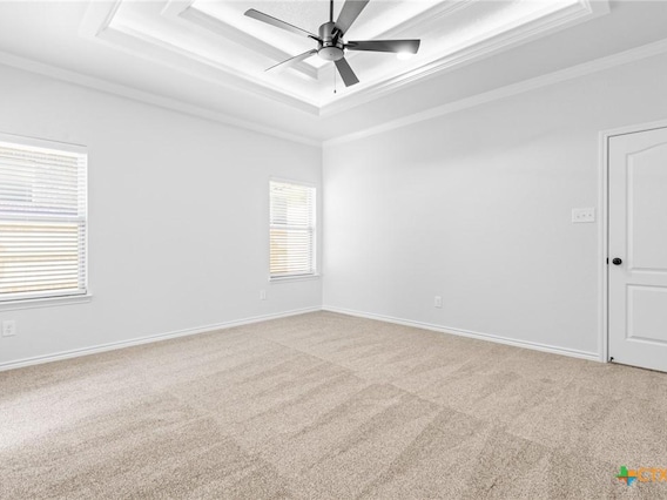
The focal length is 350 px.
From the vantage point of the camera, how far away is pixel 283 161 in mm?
5294

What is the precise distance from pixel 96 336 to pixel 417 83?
4.18 metres

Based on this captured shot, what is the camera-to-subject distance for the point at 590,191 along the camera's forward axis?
3280 mm

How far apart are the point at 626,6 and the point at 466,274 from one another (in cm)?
266

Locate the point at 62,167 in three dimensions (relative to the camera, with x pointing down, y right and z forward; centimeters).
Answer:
(-80, -260, 346)

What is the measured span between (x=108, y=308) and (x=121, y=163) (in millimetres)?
1512

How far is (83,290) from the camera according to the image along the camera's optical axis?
11.8 feet

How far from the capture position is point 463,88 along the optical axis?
12.4ft

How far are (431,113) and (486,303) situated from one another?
2407 millimetres

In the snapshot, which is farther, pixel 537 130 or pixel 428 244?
pixel 428 244

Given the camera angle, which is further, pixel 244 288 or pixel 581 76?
pixel 244 288

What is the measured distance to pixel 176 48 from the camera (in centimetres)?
329

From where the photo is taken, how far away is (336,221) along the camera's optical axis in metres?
5.66

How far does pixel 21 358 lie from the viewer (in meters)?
3.23

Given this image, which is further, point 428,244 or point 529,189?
point 428,244

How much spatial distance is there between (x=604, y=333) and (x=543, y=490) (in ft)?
7.46

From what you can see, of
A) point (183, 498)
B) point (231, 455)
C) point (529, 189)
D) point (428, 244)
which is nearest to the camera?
point (183, 498)

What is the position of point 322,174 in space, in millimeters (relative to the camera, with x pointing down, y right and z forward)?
(-1246, -177, 5841)

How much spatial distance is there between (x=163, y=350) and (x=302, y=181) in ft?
10.1

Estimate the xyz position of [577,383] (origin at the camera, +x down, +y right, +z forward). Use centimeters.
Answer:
(105, 192, 275)

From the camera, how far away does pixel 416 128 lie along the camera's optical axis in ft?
15.1

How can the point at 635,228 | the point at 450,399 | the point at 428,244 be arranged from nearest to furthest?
the point at 450,399 → the point at 635,228 → the point at 428,244

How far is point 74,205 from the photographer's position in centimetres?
352
